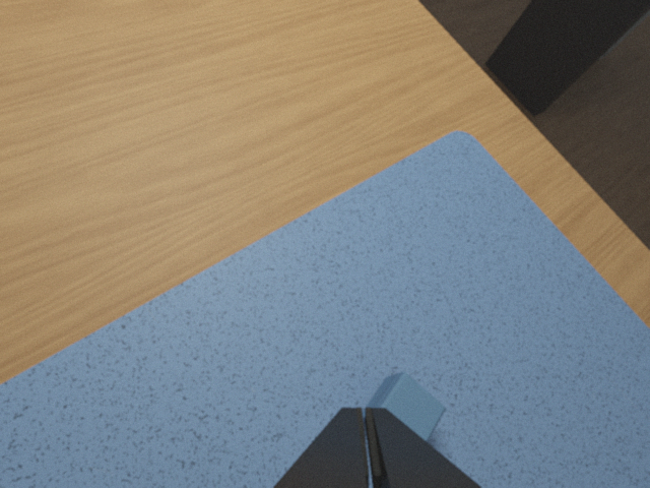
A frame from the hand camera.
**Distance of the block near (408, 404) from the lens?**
It's 20.5 cm away.

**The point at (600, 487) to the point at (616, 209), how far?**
They're about 155.9 cm apart.

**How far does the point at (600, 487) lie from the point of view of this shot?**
That's 24.1 cm.

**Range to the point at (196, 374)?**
About 21.2 cm from the camera.

